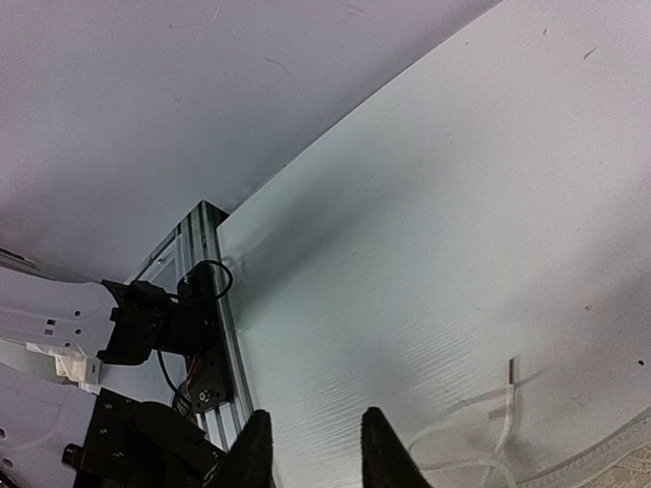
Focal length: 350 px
1. What's the z-distance of the aluminium rail at (x=230, y=341) from the camera? Reply in plain English.
The aluminium rail at (x=230, y=341) sits about 40.1 centimeters away.
2. Give the 3D distance separating the point at (x=612, y=369) and the aluminium rail at (x=230, y=341). Reply in plain English.
Somewhere around 38.7 centimeters.
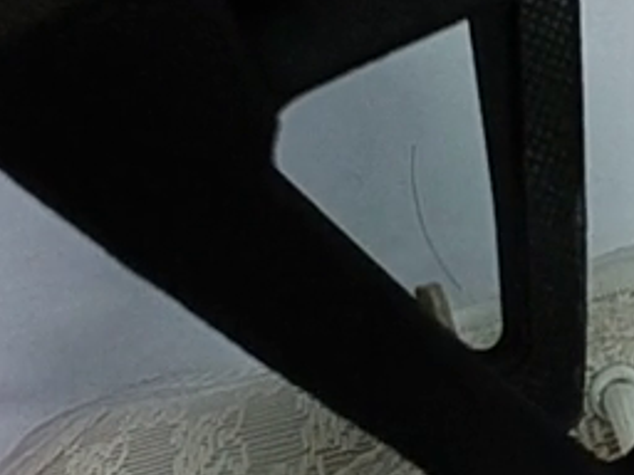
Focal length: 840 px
3. What's the z-distance of the point at (x=6, y=213) from the camera? Reply in plain English.
The point at (x=6, y=213) sits about 26.0 centimeters away.
4. Give the 3D distance separating the point at (x=471, y=355) and the point at (x=521, y=377). Reply in plain English.
Somewhere around 5.2 centimeters.
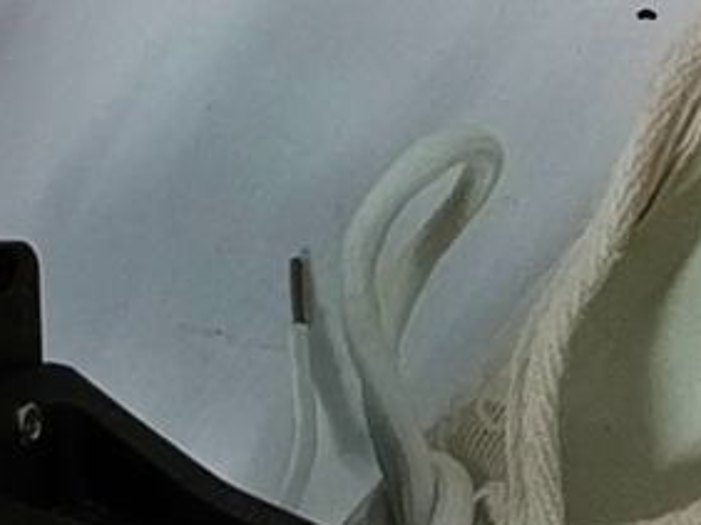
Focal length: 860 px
5. What's the z-distance of the point at (x=147, y=242) from the camera? Reply in plain English.
The point at (x=147, y=242) sits about 26.7 centimeters away.
6. Give the 3D distance separating the point at (x=361, y=8) and the point at (x=147, y=242). Reply in plain English.
Somewhere around 9.9 centimeters.
